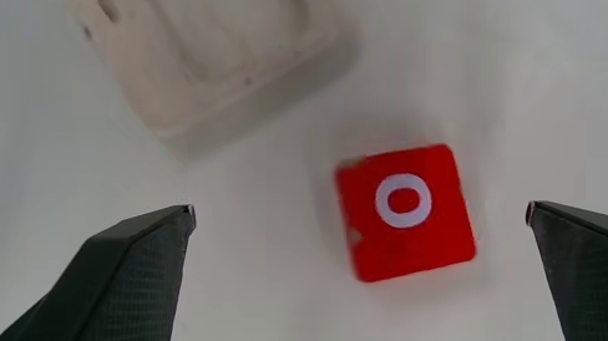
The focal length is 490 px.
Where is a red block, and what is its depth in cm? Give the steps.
Location: (403, 204)
Opposite edges: (392, 152), (418, 270)
Span in the image = sqrt((418 - 392)^2 + (270 - 152)^2) = 121 px
Physical span ≈ 3.2 cm
Distance = focal length * physical span / span in the image = 490 * 3.2 / 121 = 13.0 cm
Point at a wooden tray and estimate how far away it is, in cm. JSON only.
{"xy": [201, 3], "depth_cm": 15.1}
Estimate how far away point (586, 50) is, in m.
0.16
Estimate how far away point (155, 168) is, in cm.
14.1
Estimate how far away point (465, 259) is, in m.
0.13
